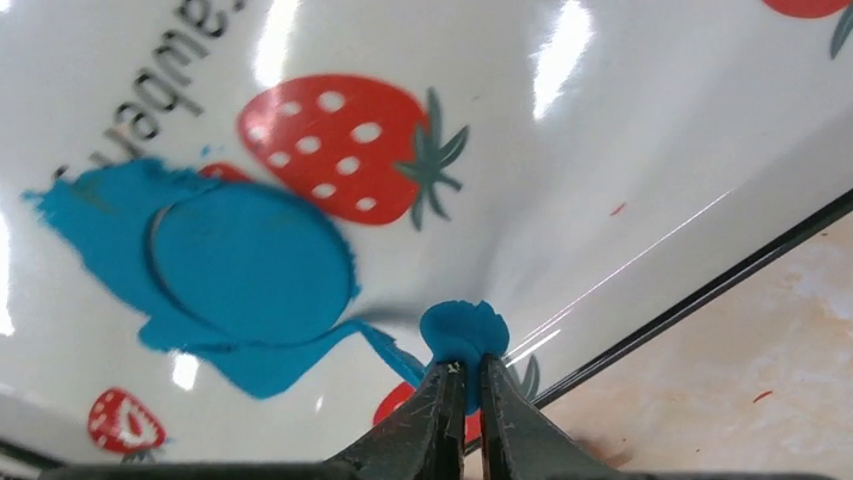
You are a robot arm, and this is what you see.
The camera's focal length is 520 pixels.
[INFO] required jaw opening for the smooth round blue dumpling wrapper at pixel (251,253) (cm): 6.3
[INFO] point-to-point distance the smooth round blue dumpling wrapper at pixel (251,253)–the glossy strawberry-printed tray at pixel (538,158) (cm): 9.7
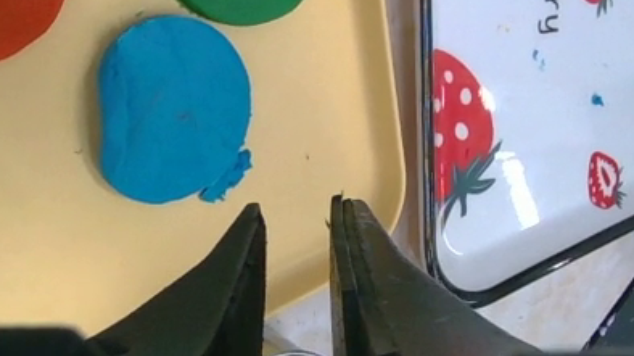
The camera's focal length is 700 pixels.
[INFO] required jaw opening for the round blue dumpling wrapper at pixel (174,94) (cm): 5.4
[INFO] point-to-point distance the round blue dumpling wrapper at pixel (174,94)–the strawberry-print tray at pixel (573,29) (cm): 23.1
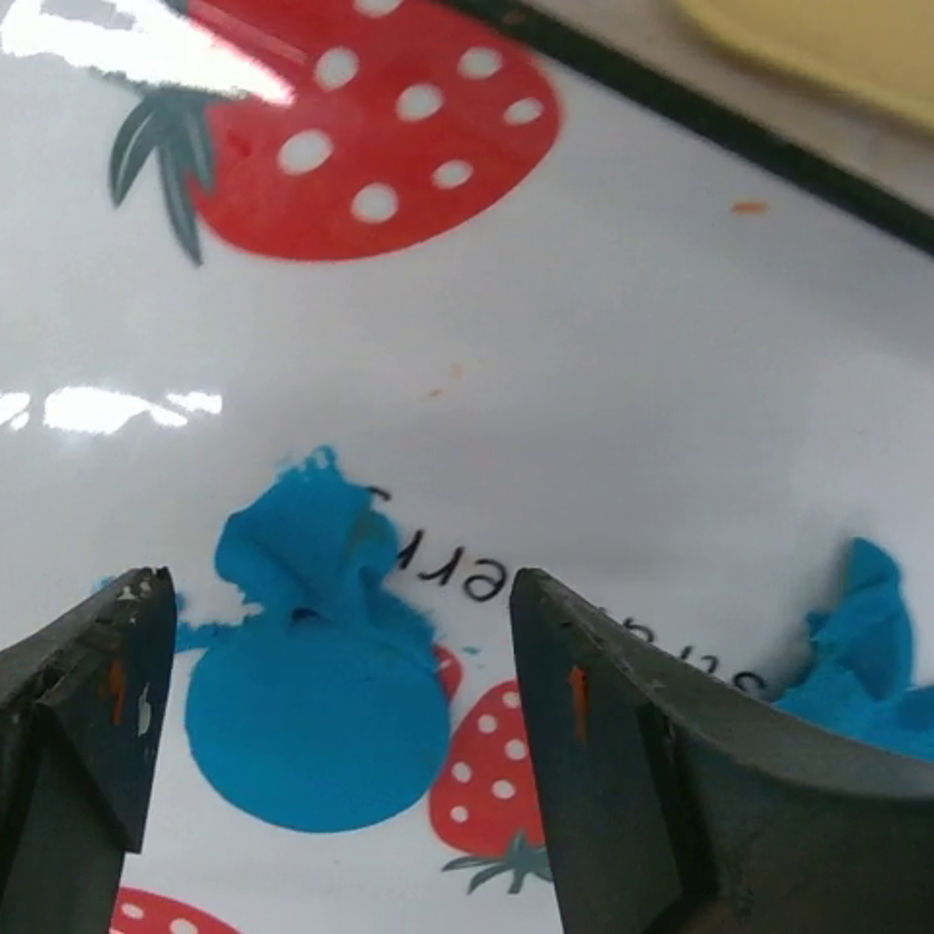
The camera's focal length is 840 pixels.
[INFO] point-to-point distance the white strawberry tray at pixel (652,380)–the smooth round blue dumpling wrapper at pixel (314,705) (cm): 10.7
